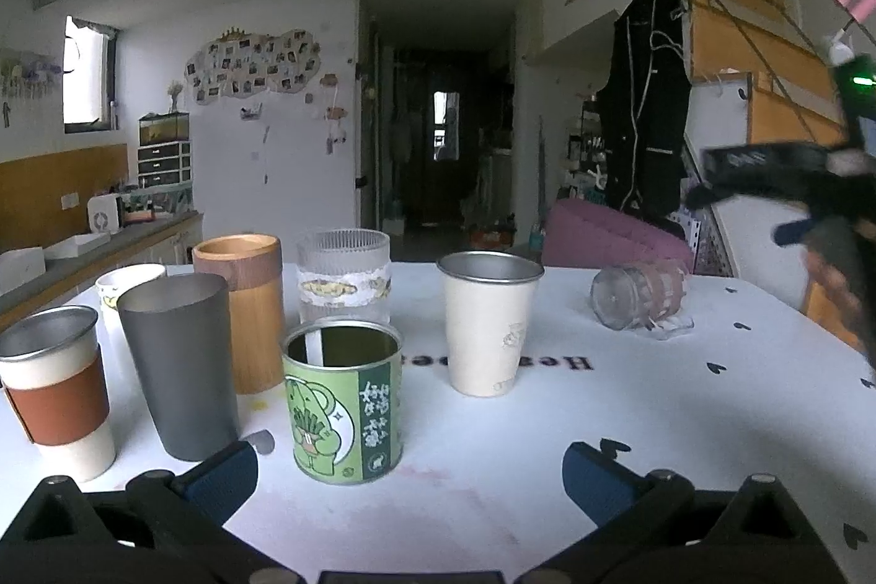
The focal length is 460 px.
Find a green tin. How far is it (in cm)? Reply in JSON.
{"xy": [343, 400], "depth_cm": 24.4}
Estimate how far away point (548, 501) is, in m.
0.25
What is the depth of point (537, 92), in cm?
240.9
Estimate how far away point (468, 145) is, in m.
4.21
